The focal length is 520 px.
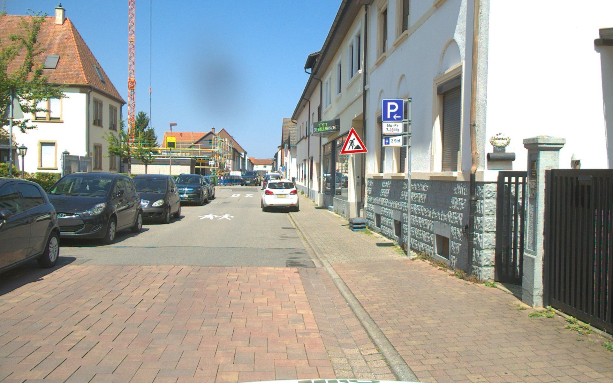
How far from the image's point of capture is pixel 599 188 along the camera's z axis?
5151mm

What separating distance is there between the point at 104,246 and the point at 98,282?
170 inches

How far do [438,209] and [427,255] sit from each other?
3.41ft

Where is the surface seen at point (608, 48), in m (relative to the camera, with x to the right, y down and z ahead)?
(4.35, -1.96, 7.56)

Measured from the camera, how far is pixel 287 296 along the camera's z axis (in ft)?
23.6

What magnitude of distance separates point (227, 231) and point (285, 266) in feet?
20.0

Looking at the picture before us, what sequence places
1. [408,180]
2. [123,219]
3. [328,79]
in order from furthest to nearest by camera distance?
[328,79], [123,219], [408,180]

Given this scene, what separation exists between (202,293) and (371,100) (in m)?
9.93

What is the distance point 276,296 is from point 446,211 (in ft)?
11.8

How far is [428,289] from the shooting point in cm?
723

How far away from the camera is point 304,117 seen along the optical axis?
144ft

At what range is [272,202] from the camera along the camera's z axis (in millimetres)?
24357

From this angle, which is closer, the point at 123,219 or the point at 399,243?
the point at 399,243

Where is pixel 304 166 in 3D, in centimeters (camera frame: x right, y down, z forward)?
(-64, -178, 4352)

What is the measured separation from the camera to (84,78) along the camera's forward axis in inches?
1552

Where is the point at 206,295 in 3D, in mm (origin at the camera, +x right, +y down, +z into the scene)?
(-1446, 1404, 7116)

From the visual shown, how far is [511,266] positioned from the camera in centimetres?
728

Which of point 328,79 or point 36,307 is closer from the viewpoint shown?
point 36,307

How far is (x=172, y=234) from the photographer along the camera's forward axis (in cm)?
1418

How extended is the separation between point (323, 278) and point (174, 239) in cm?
563

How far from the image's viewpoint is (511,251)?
728 centimetres

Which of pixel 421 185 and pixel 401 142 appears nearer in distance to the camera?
pixel 421 185

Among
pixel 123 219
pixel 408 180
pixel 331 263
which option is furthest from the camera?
pixel 123 219
